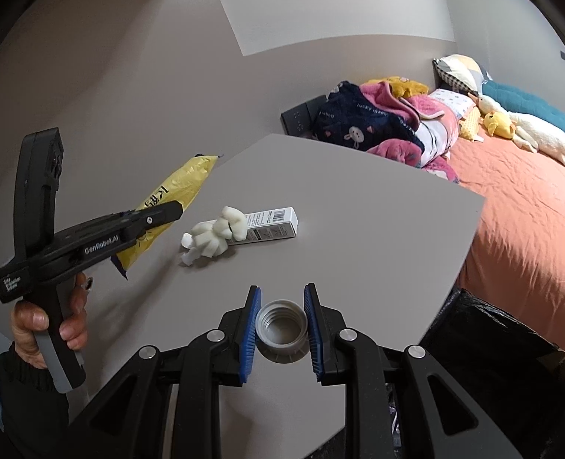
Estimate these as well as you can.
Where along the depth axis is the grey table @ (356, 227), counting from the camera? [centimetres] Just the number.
25.7

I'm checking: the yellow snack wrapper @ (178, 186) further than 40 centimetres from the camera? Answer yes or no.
no

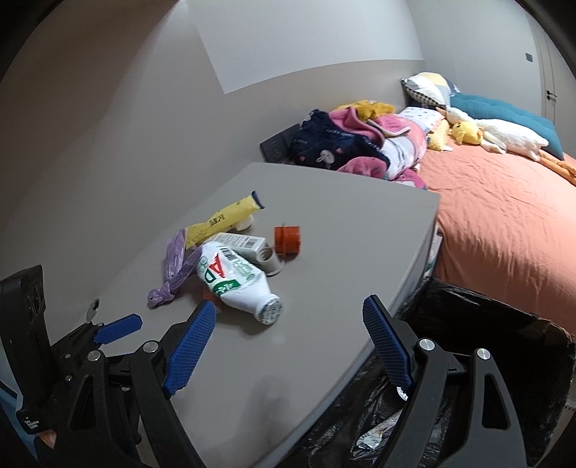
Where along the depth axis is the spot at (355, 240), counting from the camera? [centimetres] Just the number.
27.8

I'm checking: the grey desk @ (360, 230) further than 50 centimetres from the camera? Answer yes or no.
no

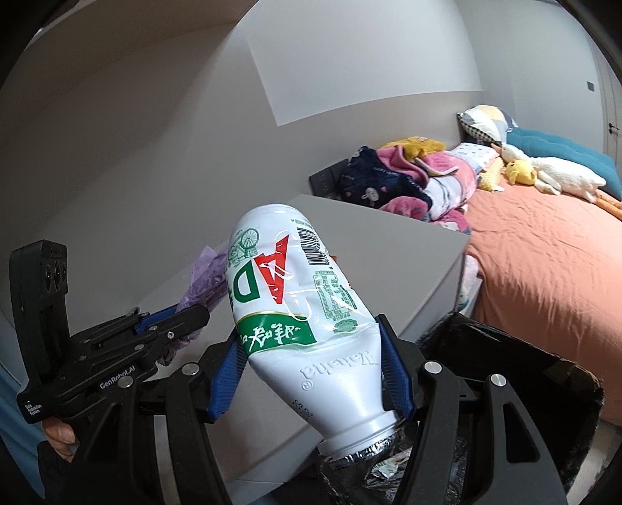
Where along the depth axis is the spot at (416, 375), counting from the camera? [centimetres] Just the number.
7.1

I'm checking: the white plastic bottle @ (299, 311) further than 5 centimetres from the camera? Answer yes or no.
yes

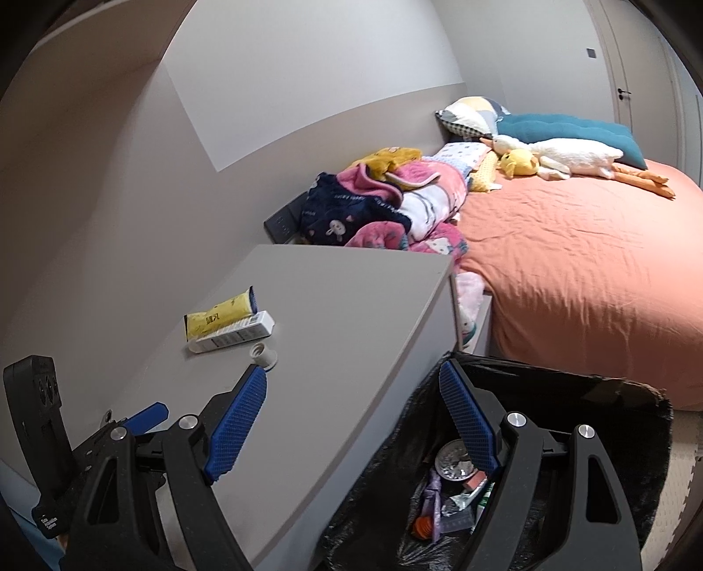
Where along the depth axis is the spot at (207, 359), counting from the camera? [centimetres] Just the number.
37.7

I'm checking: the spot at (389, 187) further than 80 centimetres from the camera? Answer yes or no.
no

